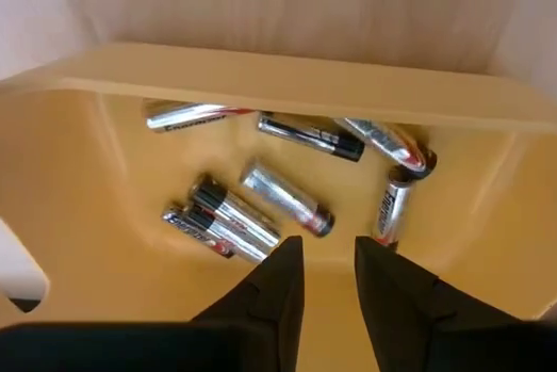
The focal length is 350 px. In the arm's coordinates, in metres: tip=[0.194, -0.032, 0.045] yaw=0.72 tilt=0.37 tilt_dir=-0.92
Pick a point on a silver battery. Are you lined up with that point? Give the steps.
Silver battery: at (171, 216)
Going straight down, the gripper lands at: (325, 154)
Offset right in the picture ≈ -0.074 m
Offset up in the picture ≈ -0.033 m
Picture right, in the arm's axes = (cos(yaw), sin(yaw)) = (cos(0.72), sin(0.72)) = (0.752, 0.659)
Picture up, in the arm's axes = (-sin(yaw), cos(yaw)) = (-0.659, 0.752)
Move = offset right × picture right + offset up × picture up = -0.074 × (0.752, 0.659) + (-0.033) × (-0.659, 0.752) = (-0.034, -0.074) m
Target = tip + move = (0.194, -0.032) + (-0.034, -0.074) = (0.160, -0.106) m
Length of the move = √((-0.034)² + (-0.074)²) = 0.081 m
Lined up (within 0.02 m)? 0.081 ≥ 0.02, so no
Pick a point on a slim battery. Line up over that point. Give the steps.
Slim battery: at (181, 116)
Going straight down, the gripper lands at: (325, 154)
Offset right in the picture ≈ -0.056 m
Offset up in the picture ≈ 0.023 m
Picture right, in the arm's axes = (cos(yaw), sin(yaw)) = (cos(0.72), sin(0.72)) = (0.752, 0.659)
Picture up, in the arm's axes = (-sin(yaw), cos(yaw)) = (-0.659, 0.752)
Move = offset right × picture right + offset up × picture up = -0.056 × (0.752, 0.659) + 0.023 × (-0.659, 0.752) = (-0.057, -0.020) m
Target = tip + move = (0.194, -0.032) + (-0.057, -0.020) = (0.137, -0.052) m
Length of the move = √((-0.057)² + (-0.020)²) = 0.060 m
Lined up before moving (within 0.02 m)? 0.060 ≥ 0.02, so no
